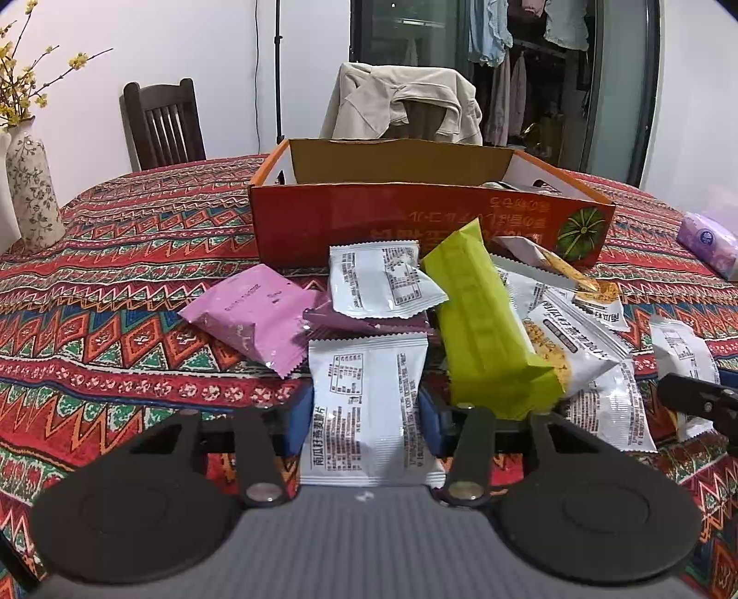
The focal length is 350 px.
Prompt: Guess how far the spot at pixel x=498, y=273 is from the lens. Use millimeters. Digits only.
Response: 190

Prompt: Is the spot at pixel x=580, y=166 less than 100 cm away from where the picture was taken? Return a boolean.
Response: False

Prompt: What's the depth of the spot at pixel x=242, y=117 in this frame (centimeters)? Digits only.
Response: 138.4

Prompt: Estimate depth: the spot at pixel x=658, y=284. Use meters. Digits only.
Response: 0.279

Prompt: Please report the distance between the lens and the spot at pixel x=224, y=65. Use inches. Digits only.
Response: 43.8

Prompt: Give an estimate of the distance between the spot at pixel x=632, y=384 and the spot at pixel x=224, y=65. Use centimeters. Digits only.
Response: 162.9

